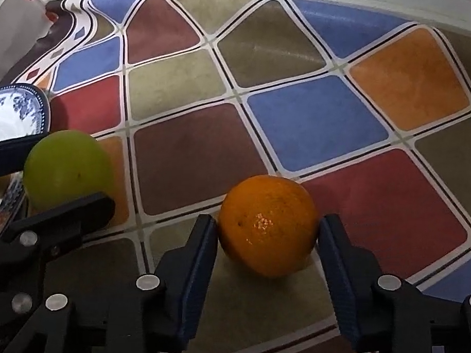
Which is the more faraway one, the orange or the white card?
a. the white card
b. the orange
a
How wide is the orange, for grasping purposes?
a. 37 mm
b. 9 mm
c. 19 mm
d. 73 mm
a
